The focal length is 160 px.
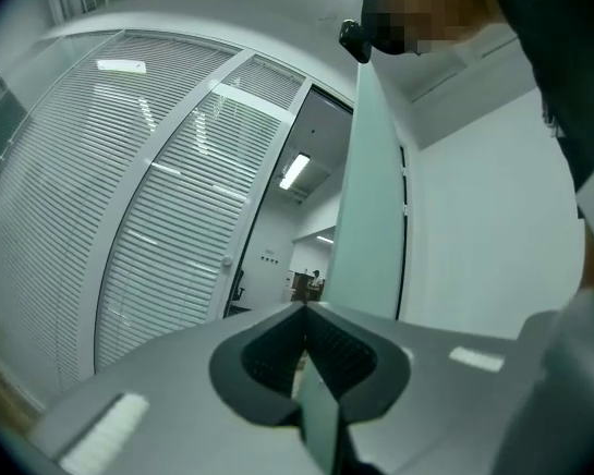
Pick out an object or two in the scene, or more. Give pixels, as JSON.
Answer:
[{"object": "door", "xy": [373, 198]}]

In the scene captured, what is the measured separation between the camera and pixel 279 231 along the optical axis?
3798 millimetres

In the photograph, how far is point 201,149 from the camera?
501mm

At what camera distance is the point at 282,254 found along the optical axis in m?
3.758

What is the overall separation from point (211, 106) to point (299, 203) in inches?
141.72

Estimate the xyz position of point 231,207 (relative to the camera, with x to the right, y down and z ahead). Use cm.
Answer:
(-21.8, -9.8, 52.3)

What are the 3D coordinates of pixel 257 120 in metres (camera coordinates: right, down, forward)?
(-0.172, -0.493, 0.591)

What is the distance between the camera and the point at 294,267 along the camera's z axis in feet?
12.564

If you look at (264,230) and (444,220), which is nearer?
(444,220)

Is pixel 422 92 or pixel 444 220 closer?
pixel 444 220

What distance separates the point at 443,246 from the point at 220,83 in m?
1.456

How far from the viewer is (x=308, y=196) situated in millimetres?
3716

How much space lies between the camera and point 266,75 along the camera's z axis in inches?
25.10

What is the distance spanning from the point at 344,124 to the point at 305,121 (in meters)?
0.610

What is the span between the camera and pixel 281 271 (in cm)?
368.7

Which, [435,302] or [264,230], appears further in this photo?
[264,230]

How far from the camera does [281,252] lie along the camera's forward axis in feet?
12.328

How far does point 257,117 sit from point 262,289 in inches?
131.64
